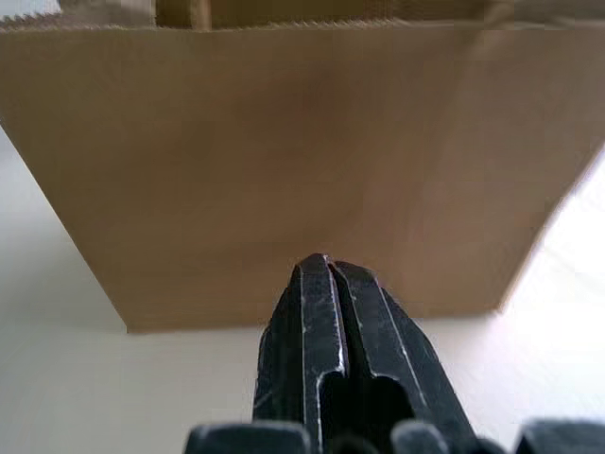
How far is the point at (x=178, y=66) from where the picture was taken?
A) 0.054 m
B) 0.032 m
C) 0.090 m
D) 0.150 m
C) 0.090 m
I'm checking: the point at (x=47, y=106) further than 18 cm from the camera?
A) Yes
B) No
B) No
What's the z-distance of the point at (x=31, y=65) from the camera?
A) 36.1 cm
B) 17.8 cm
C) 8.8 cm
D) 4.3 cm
C) 8.8 cm
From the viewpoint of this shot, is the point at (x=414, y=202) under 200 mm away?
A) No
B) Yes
B) Yes
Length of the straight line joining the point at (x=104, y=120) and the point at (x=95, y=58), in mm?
16 mm
